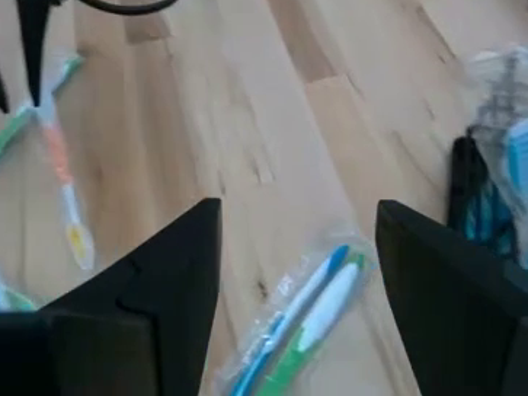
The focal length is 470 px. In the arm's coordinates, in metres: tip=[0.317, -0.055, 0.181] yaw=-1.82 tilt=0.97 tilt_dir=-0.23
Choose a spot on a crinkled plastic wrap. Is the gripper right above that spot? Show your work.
Crinkled plastic wrap: at (317, 290)
Where the gripper would land: (287, 362)
Gap right in the picture ≈ 0.020 m
Gap up in the picture ≈ 0.039 m
Picture right, in the arm's axes = (cos(yaw), sin(yaw)) = (cos(-1.82), sin(-1.82)) = (-0.247, -0.969)
Picture up, in the arm's axes = (-sin(yaw), cos(yaw)) = (0.969, -0.247)
Move = gap right * picture right + gap up * picture up = 0.020 * (-0.247, -0.969) + 0.039 * (0.969, -0.247) = (0.033, -0.029) m
New position = tip + move = (0.317, -0.055) + (0.033, -0.029) = (0.350, -0.084) m
Length of the move = sqrt(0.033^2 + (-0.029)^2) = 0.044 m
Lined up (within 0.02 m)? 0.044 >= 0.02, so no
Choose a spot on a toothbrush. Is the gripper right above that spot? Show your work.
Toothbrush: at (330, 265)
Where the gripper would land: (287, 362)
Gap right in the picture ≈ 0.029 m
Gap up in the picture ≈ 0.054 m
Picture right, in the arm's axes = (cos(yaw), sin(yaw)) = (cos(-1.82), sin(-1.82)) = (-0.247, -0.969)
Picture up, in the arm's axes = (-sin(yaw), cos(yaw)) = (0.969, -0.247)
Move = gap right * picture right + gap up * picture up = 0.029 * (-0.247, -0.969) + 0.054 * (0.969, -0.247) = (0.045, -0.041) m
New position = tip + move = (0.317, -0.055) + (0.045, -0.041) = (0.362, -0.096) m
Length of the move = sqrt(0.045^2 + (-0.041)^2) = 0.061 m
Lined up (within 0.02 m)? 0.061 >= 0.02, so no
